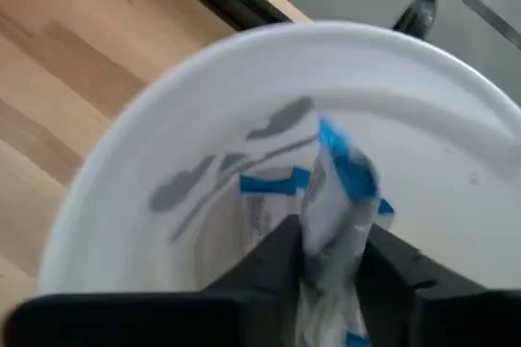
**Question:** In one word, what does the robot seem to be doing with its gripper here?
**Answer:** Grasping

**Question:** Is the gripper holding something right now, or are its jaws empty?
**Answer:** The gripper appears to be holding a white packet with a blue end between its dark jaws.

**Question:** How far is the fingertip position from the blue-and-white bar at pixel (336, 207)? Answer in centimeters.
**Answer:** 4

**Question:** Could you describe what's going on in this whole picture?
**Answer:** A dark gripper reaches over a round white plate or dish with a grey leaf-like design, with a white and blue wrapped item between its jaws. At least one more white and blue item lies on the dish beneath it. The dish sits near a striped wooden surface, with a grey area and some dark objects at the top.

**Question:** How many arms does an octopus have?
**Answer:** An octopus has eight arms.

